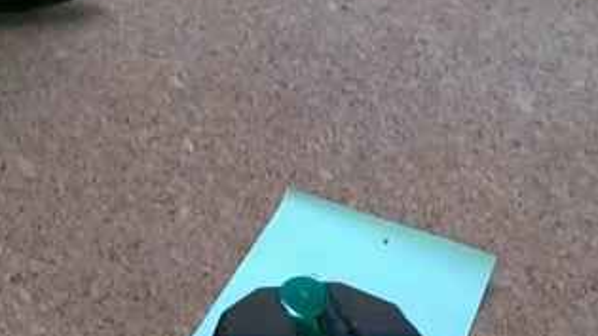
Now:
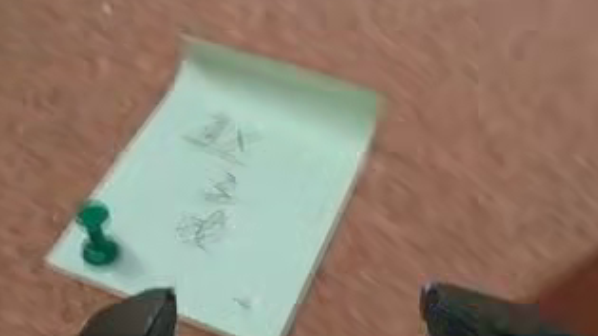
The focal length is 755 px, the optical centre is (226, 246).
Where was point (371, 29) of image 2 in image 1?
[472, 169]
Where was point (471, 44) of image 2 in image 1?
[585, 187]
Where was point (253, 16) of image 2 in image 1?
[344, 154]
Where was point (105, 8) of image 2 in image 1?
[186, 145]
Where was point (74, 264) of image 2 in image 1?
out of view
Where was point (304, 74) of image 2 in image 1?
[401, 225]
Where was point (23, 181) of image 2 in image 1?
out of view
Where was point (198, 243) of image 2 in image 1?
out of view
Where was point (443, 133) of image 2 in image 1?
[558, 298]
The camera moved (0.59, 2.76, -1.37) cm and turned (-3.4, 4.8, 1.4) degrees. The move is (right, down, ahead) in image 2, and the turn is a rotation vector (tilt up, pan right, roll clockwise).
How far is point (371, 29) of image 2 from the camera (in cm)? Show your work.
Same point in image 1: (472, 169)
Lens distortion: small
With the camera's turn undone = (472, 169) rotated by (3.4, -4.8, -1.4) degrees = (403, 121)
Shift in y = 121 - 29 = 92 px
Pixels from centre = 121 - 246 = -125 px
Depth = (focal length * move down - pixels from centre * move ahead) / shift = (755 * 2.76 - (-125) * (-1.37)) / 92 = (2083.8 - 171.25) / 92 = 1912.55 / 92 = 20.8 cm
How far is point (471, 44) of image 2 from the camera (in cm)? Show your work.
Same point in image 1: (585, 187)
Lens distortion: small
With the camera's turn undone = (585, 187) rotated by (3.4, -4.8, -1.4) degrees = (510, 137)
Shift in y = 137 - 44 = 93 px
Pixels from centre = 137 - 246 = -109 px
Depth = (focal length * move down - pixels from centre * move ahead) / shift = (755 * 2.76 - (-109) * (-1.37)) / 93 = (2083.8 - 149.33) / 93 = 1934.47 / 93 = 20.8 cm
